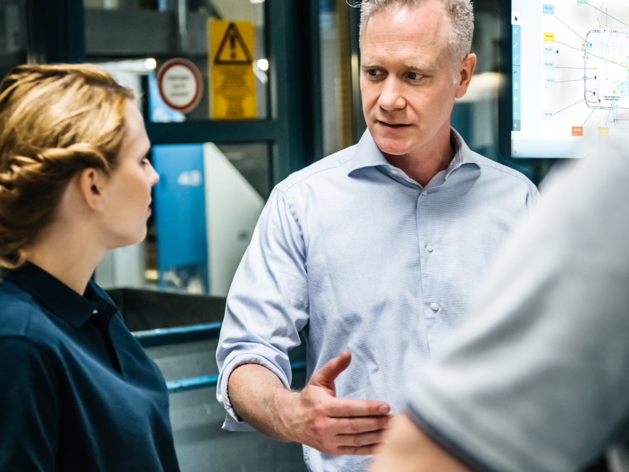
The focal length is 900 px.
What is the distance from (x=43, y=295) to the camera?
1360 millimetres

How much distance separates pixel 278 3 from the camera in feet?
12.4

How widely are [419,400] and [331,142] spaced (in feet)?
11.5

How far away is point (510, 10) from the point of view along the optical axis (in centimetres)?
244

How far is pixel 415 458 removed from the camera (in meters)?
0.45

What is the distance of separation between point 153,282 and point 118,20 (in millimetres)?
1044

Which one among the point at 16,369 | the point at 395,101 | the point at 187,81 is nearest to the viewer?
the point at 16,369

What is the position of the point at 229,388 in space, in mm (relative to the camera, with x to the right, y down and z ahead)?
(-160, 288, 1720)

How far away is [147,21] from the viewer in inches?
142

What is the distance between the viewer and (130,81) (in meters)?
3.54

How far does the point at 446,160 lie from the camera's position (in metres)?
2.04

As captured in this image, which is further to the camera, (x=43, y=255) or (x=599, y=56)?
(x=599, y=56)

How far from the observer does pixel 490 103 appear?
4316 mm

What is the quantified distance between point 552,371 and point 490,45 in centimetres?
409

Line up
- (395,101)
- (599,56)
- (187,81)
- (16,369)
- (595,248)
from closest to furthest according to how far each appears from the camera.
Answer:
1. (595,248)
2. (16,369)
3. (395,101)
4. (599,56)
5. (187,81)

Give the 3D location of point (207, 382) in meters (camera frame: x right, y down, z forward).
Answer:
(-0.42, 0.58, 3.60)

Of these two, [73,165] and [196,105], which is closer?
[73,165]

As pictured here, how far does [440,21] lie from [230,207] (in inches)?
79.8

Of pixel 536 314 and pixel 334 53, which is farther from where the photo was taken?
pixel 334 53

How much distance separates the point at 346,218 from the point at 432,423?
1.48 meters

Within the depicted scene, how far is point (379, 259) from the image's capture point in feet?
6.18

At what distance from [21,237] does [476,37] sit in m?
3.27

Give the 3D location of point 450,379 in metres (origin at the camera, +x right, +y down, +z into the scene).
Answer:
(0.07, 0.07, 0.44)
